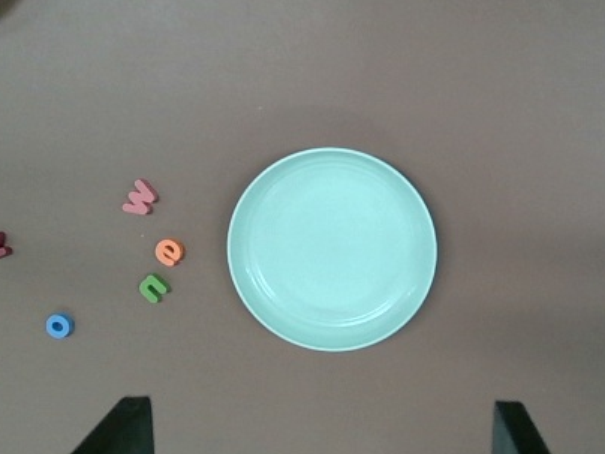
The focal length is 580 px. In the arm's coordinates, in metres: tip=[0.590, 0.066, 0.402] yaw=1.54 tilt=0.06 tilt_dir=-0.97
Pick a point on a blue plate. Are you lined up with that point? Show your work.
Blue plate: pixel (330, 244)
Spot straight below the gripper: (372, 201)
Offset right in the picture ≈ -0.042 m
Offset up in the picture ≈ -0.043 m
Picture right, in the arm's axes = (cos(yaw), sin(yaw)) = (cos(1.54), sin(1.54)) = (0.031, 1.000)
Picture up, in the arm's axes = (-sin(yaw), cos(yaw)) = (-1.000, 0.031)
Move = offset right · picture right + offset up · picture up = -0.042 · (0.031, 1.000) + (-0.043) · (-1.000, 0.031) = (0.042, -0.043) m
New position = tip + move = (0.590, 0.066) + (0.042, -0.043) = (0.632, 0.023) m
Distance to move = √(0.042² + (-0.043)²) = 0.060 m
Lined up (within 0.02 m)? 0.060 ≥ 0.02, so no
